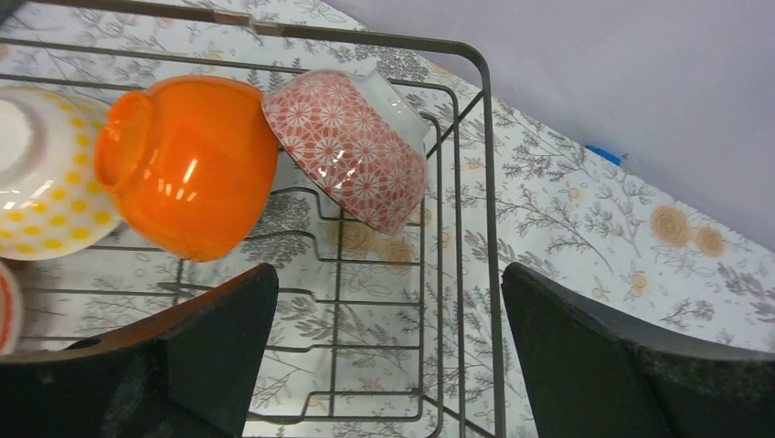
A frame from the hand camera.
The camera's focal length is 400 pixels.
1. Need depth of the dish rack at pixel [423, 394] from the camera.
29.3 cm
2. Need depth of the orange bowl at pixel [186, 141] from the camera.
19.6 cm
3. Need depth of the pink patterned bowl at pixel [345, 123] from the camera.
19.6 cm
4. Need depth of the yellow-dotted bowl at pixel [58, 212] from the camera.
23.5 cm
